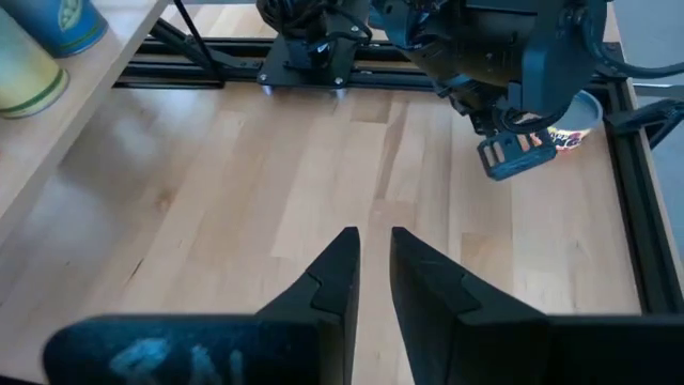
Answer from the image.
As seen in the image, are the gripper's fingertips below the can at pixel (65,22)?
Yes.
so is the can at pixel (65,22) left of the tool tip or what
Yes
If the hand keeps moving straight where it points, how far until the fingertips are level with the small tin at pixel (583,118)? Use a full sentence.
Along the gripper's pointing direction, the small tin at pixel (583,118) lies ahead of the fingertips by 26.4 cm.
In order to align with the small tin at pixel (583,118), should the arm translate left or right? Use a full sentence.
To grasp the small tin at pixel (583,118), the jaws have to slide right.
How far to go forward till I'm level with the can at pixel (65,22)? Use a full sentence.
The along-axis distance from the fingertips to the can at pixel (65,22) works out to 25.3 cm.
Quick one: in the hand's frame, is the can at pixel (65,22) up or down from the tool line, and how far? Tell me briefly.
It's 8.8 cm up.
